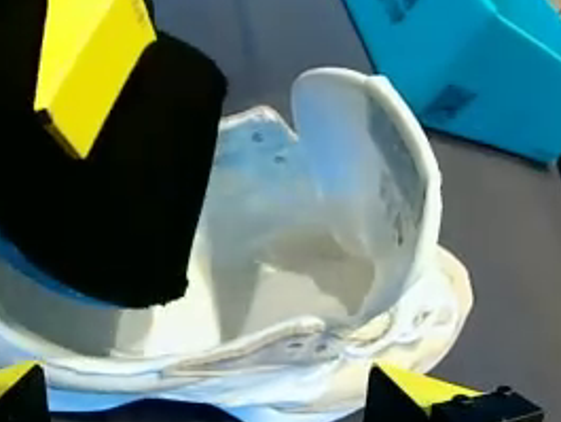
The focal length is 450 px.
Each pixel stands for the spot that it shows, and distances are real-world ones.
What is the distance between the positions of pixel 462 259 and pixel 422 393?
28.6 cm

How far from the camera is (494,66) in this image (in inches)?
13.86

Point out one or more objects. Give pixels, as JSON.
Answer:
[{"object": "white shoe", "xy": [316, 227]}, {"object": "blue insole", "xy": [138, 174]}]

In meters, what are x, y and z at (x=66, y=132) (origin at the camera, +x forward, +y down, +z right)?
(0.080, -0.016, -0.042)

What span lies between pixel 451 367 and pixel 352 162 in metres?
0.23

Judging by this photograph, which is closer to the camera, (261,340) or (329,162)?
(261,340)

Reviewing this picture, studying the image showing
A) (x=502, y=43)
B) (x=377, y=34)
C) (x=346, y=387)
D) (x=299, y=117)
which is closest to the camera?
(x=299, y=117)

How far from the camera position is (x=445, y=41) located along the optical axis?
34.7cm

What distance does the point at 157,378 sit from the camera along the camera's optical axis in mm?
122

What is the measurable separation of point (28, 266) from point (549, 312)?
460 millimetres

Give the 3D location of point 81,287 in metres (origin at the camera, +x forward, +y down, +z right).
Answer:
(0.087, 0.016, -0.042)

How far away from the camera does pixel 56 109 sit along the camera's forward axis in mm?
75

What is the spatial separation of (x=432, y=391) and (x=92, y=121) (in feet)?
0.32

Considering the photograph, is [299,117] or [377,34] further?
[377,34]

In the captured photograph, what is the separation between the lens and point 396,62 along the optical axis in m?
0.40

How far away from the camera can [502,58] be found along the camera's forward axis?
34.3 cm

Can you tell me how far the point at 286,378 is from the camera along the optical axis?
17.0 cm

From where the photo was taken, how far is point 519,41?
0.32 meters
